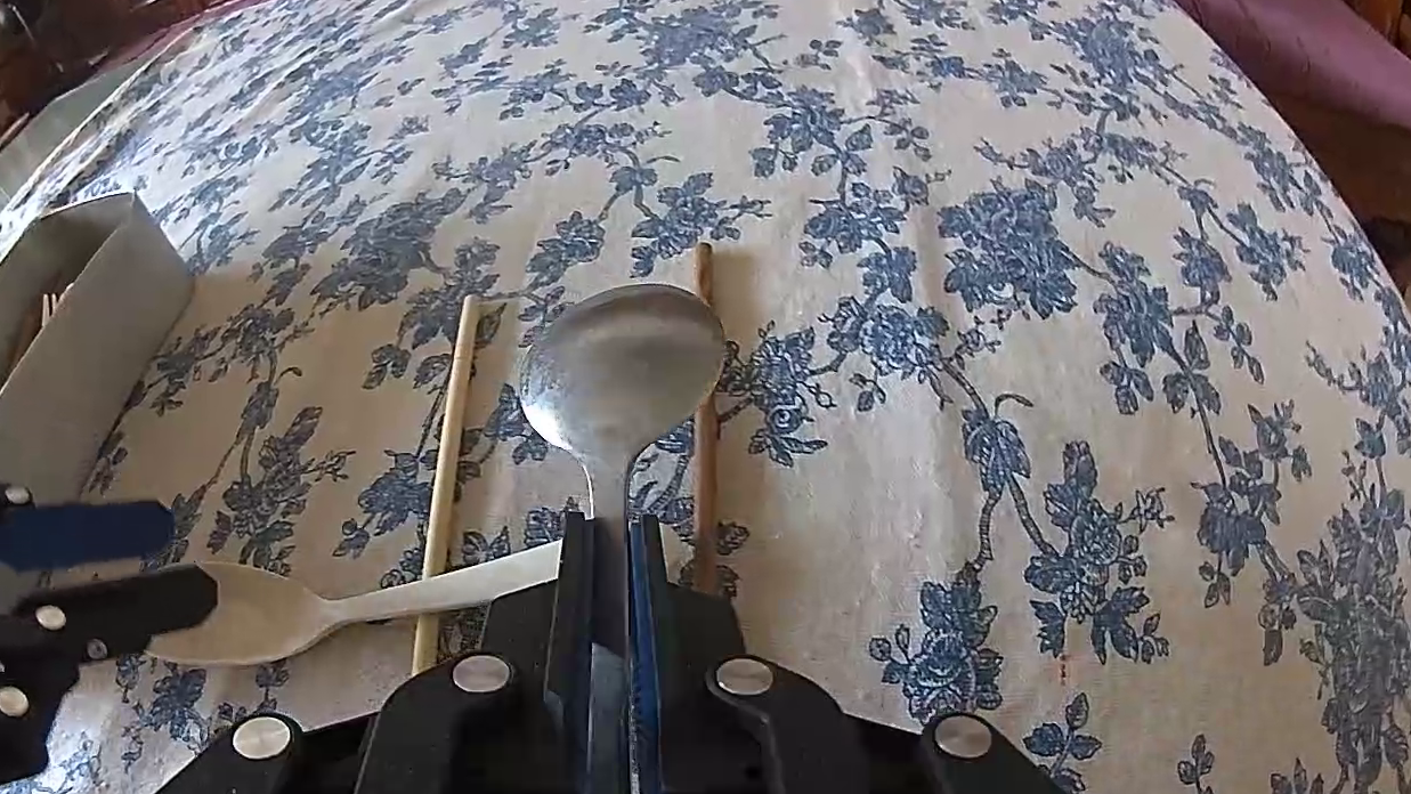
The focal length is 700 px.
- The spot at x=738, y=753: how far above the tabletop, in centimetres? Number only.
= 7.2
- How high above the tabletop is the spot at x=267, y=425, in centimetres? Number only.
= 0.0
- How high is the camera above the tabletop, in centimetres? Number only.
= 15.4
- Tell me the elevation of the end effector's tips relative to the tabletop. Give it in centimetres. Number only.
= 3.4
